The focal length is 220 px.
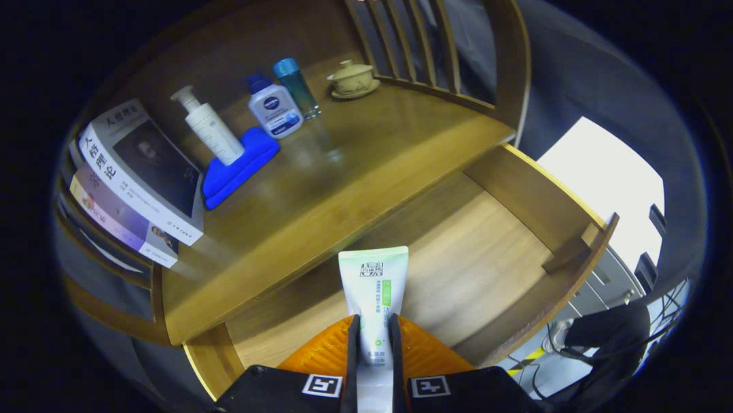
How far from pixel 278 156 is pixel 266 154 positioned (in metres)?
0.018

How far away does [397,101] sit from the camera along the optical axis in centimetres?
31.4

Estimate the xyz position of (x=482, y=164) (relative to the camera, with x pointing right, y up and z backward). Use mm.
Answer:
(156, 70, -270)

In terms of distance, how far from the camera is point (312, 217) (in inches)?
7.89

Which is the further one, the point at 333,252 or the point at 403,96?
the point at 403,96

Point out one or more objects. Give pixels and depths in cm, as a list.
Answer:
- open drawer (484, 248): 24.3 cm

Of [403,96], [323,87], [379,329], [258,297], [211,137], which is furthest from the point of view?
[323,87]

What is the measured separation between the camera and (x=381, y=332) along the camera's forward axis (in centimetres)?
11.6

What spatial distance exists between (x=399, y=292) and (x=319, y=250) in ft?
0.248

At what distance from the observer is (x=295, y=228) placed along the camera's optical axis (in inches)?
7.77

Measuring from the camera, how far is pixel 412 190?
18.9 centimetres

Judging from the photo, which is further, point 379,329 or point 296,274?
point 296,274

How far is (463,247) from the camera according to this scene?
0.833ft

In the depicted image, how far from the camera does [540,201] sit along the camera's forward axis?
200 mm

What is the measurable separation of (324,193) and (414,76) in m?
0.280

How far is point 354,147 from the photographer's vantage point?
0.254m

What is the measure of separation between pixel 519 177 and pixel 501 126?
0.241 feet

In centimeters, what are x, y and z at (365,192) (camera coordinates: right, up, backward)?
(-0.1, 1.4, -20.1)
